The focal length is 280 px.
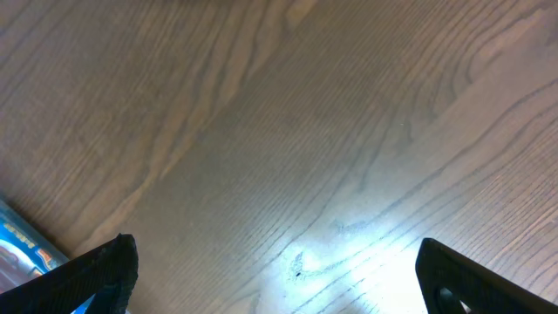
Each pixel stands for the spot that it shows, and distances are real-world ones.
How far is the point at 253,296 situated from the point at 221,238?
85 mm

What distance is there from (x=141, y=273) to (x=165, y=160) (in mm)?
151

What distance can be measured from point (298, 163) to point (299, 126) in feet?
0.14

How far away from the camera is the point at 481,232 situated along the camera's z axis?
1.069ft

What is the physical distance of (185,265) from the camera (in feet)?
1.15

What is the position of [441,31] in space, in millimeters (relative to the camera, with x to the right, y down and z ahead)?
(174, -130, 294)

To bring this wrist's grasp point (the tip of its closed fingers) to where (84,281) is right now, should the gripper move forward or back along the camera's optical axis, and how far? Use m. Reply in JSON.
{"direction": "back", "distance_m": 0.025}

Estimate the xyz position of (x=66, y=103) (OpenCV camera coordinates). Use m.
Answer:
(-0.244, -0.061, 0.325)

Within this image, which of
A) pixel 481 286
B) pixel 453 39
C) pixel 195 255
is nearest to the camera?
pixel 481 286

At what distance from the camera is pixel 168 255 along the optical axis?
1.145ft

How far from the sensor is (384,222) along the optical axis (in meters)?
0.33

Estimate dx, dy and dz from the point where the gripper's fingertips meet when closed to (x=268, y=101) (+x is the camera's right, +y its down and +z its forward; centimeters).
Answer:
(-0.9, -9.5, 22.0)

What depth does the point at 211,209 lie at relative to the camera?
33.7 cm

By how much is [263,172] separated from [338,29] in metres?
0.17

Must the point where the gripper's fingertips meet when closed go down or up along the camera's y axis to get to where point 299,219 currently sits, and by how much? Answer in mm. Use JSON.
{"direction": "down", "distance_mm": 40}

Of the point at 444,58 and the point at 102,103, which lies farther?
the point at 102,103

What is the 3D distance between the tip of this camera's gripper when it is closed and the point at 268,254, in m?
0.26

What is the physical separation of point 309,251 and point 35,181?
1.132 ft

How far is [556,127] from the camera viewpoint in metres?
0.30

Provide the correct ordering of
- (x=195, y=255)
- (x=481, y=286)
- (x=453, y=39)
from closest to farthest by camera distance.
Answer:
(x=481, y=286)
(x=453, y=39)
(x=195, y=255)

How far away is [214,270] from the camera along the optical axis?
13.74 inches

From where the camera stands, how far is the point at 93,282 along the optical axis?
7.3 cm

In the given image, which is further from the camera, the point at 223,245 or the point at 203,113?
the point at 223,245

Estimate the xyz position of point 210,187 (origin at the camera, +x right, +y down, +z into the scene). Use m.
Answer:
(-0.077, 0.038, 0.333)

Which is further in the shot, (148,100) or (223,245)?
(223,245)

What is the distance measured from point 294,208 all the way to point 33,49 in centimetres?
34.7

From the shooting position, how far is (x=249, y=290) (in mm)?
351
